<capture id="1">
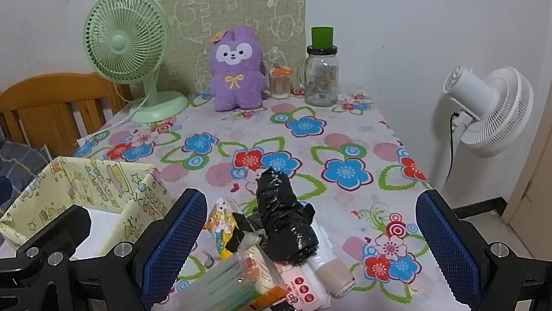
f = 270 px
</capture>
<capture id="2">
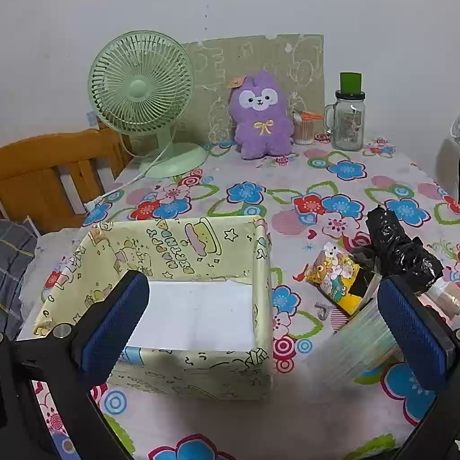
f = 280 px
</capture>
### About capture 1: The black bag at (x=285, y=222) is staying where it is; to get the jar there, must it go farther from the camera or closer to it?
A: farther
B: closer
B

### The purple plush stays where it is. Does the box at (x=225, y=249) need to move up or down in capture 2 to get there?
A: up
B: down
A

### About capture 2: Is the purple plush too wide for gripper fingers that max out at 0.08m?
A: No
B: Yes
B

